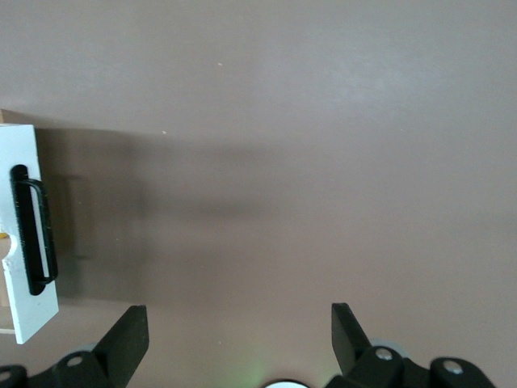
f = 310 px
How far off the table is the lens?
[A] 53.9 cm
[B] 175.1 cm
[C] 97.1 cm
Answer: [A] 53.9 cm
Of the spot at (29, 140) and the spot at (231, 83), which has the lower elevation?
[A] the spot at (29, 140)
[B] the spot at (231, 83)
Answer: [B] the spot at (231, 83)
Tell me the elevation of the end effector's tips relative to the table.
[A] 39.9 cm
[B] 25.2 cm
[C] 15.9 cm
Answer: [A] 39.9 cm
